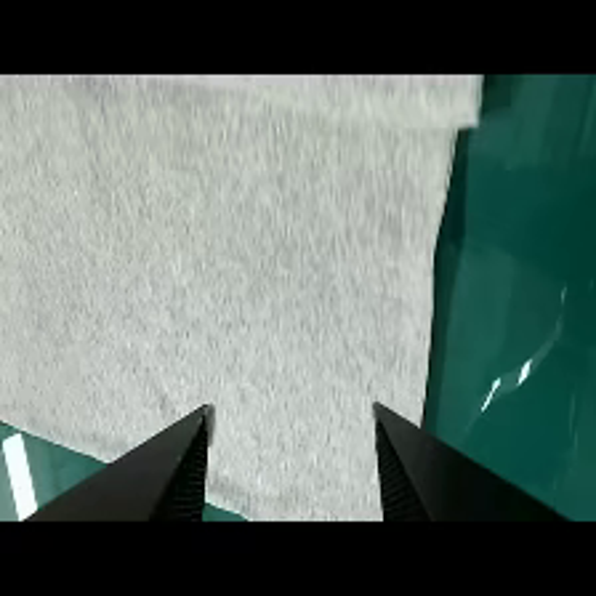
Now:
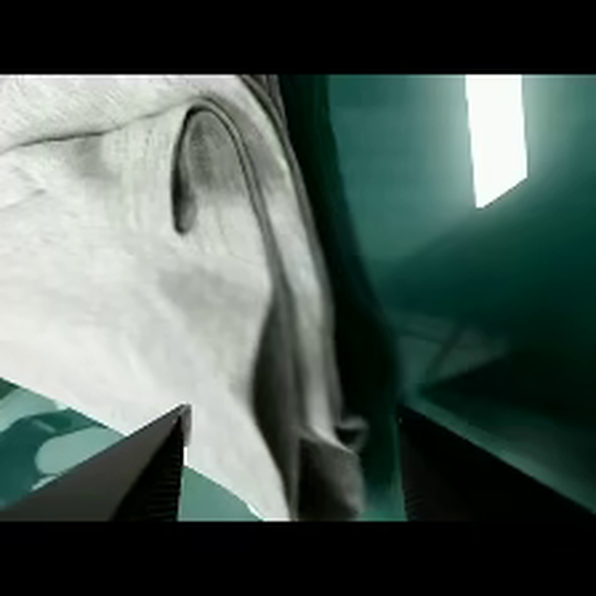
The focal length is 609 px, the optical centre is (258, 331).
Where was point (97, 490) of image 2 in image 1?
on the gripper
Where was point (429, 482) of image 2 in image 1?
on the gripper
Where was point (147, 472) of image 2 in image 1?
on the gripper
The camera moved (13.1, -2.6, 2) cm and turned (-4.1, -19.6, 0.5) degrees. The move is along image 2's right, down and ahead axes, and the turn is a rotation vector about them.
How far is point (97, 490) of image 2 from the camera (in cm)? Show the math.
Match in image 1: it moves with the camera, so can't triangulate
Depth by eye ≈ 11.2 cm
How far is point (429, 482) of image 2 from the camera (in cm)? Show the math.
Match in image 1: it moves with the camera, so can't triangulate
Depth by eye ≈ 14.2 cm
